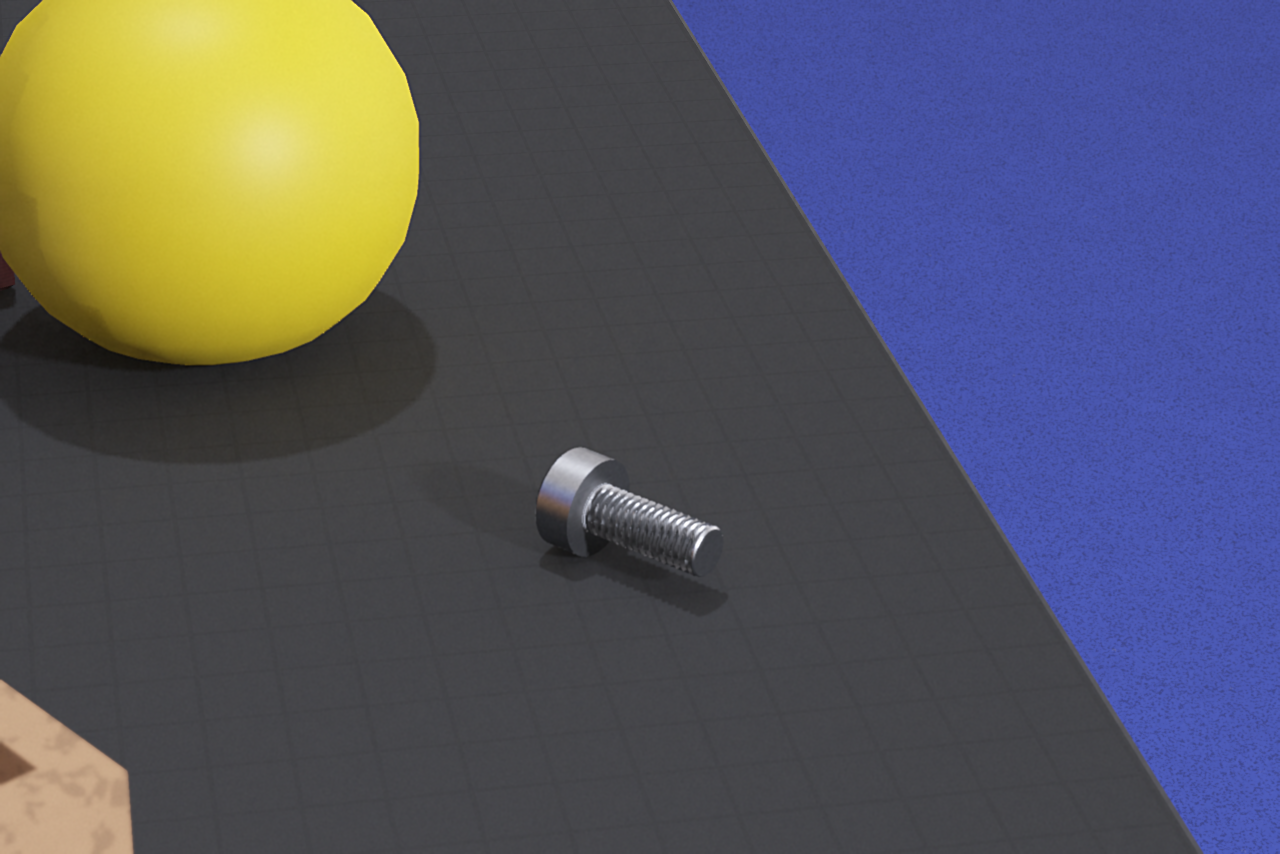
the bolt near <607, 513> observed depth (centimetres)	43.5
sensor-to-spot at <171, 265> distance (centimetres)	45.8
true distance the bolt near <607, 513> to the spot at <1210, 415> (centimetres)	207.4
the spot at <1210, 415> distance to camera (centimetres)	245.3
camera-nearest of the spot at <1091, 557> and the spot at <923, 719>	spot at <923, 719>
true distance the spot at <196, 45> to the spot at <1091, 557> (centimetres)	184.0
